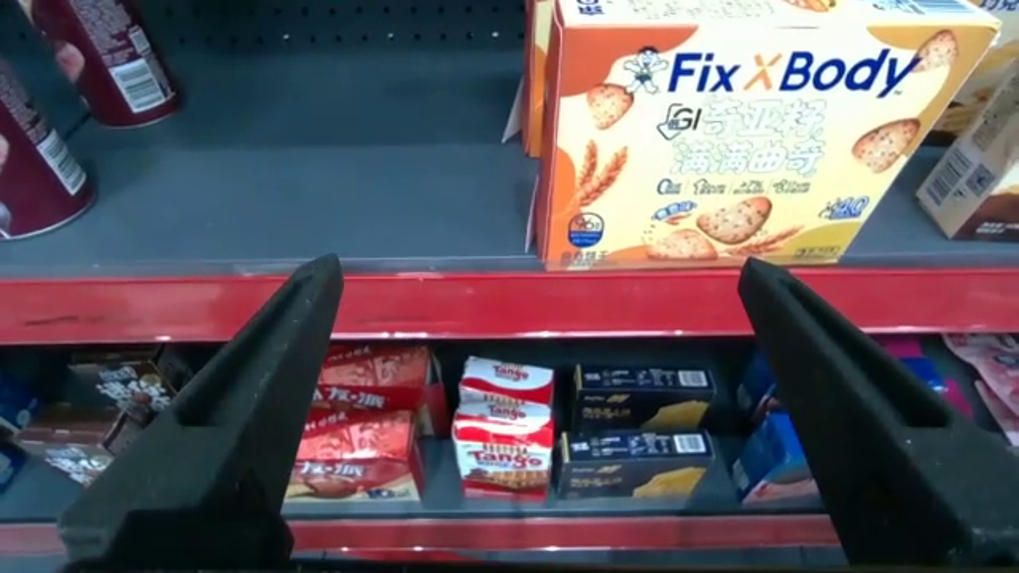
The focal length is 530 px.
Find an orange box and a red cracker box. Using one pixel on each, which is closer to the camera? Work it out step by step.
Orange box: at (744, 110), depth: about 22.7 cm
Red cracker box: at (379, 376), depth: about 59.7 cm
Compare the depths: 22.7 < 59.7
Closer: orange box
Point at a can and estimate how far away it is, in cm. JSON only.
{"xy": [48, 193], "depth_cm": 32.8}
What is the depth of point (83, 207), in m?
0.348
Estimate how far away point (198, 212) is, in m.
0.347
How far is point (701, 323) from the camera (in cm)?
34.2
